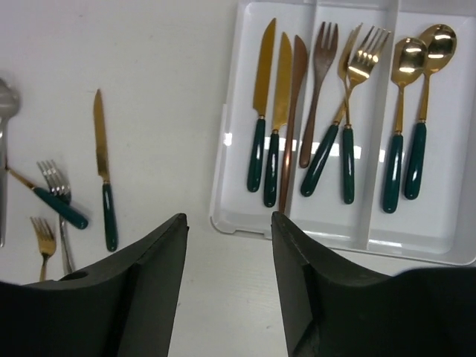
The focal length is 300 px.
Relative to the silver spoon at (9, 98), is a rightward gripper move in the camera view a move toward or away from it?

away from

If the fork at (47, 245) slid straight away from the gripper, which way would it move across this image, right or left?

left

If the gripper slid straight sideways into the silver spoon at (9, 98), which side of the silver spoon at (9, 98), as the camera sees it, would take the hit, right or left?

right

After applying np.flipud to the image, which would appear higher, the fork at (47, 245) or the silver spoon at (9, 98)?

the fork

